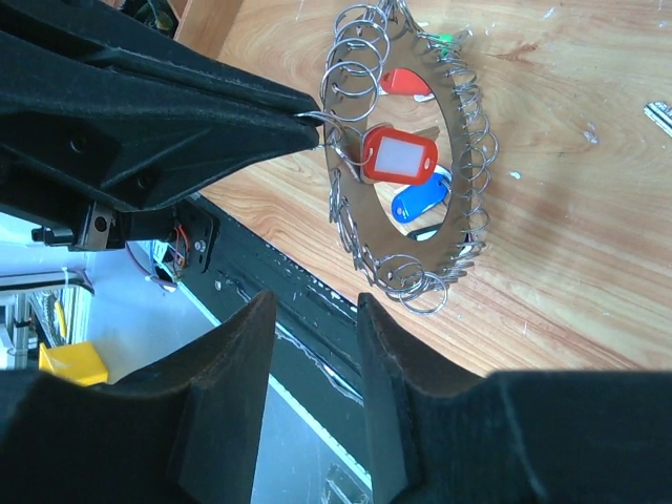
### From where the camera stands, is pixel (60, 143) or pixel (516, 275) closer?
Pixel (60, 143)

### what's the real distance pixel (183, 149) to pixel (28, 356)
1.393 m

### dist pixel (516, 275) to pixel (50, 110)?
0.238 m

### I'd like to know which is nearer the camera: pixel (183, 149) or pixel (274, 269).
Pixel (183, 149)

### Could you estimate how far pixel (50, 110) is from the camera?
0.106 m

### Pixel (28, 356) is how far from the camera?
1.197 m

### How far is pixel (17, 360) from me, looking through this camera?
1.172 m

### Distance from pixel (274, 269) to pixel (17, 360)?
1.193 m

